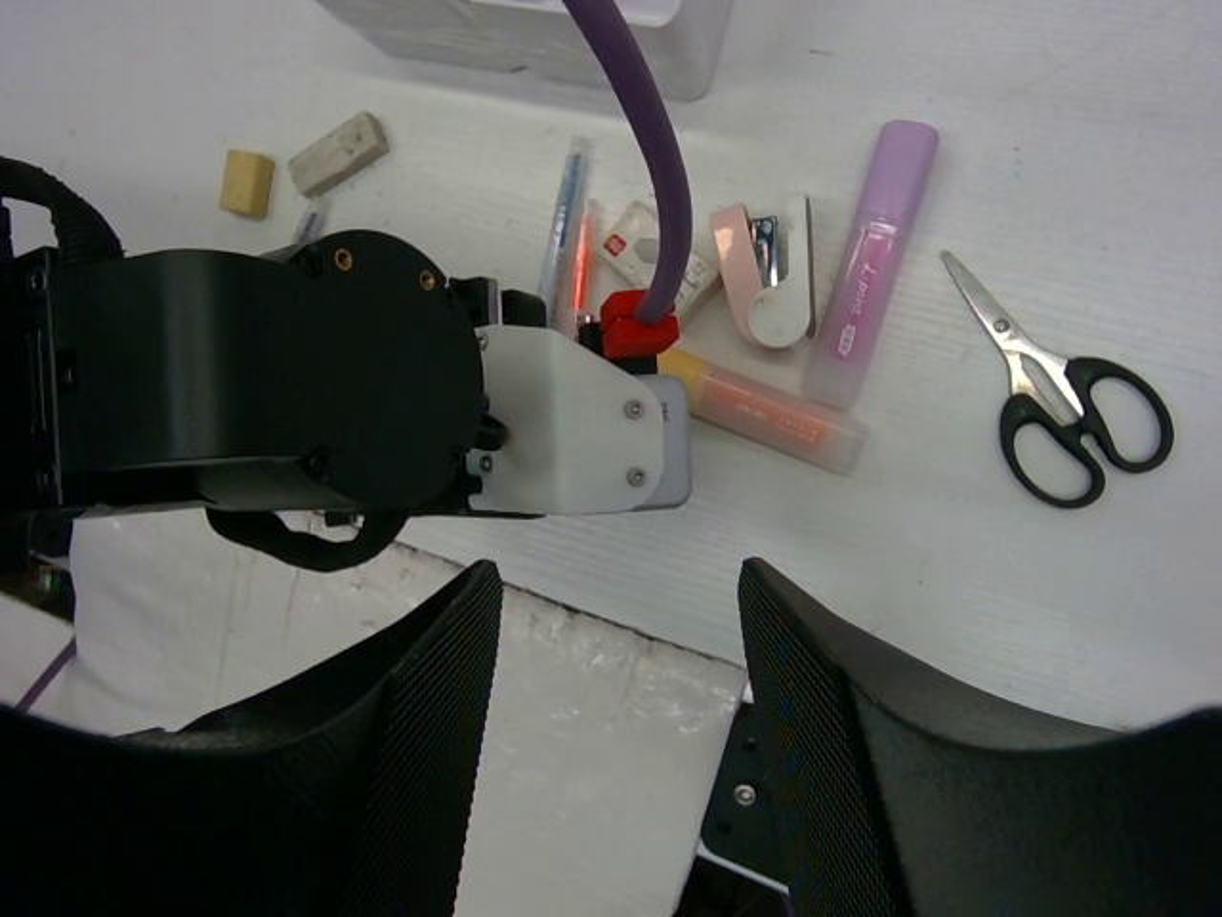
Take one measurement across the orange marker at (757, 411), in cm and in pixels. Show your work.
True size ≈ 2.4 cm
Edges: (747, 437), (768, 386)
Size in the image = √((768 − 747)² + (437 − 386)²) = 55 px
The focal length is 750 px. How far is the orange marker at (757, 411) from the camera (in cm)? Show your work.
Distance = focal length × true size / size in the image = 750 × 2.4 / 55 = 32.7 cm
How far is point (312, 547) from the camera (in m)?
0.175
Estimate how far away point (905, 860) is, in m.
0.063
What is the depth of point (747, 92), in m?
0.333
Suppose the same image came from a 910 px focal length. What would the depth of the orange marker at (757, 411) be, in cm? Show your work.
Distance = focal length × true size / size in the image = 910 × 2.4 / 55 = 39.7 cm
